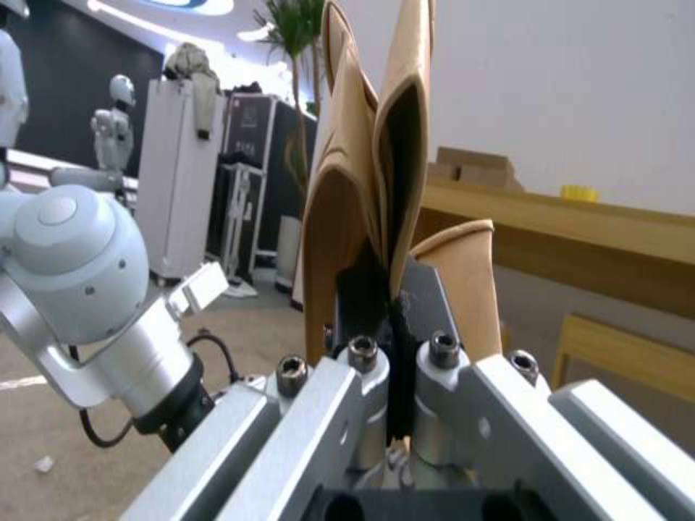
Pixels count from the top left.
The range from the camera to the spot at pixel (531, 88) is 1.60 meters.
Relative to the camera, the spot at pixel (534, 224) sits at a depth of 1.20 meters.
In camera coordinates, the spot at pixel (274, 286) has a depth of 2.80 meters.
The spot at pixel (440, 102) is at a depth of 1.87 meters.
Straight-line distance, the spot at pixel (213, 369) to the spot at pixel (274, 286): 1.35 meters.
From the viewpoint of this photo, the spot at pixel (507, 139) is 1.66 meters away.
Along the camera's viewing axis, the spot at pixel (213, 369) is 1.47 meters out.
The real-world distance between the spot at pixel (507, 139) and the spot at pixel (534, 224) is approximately 0.58 meters.
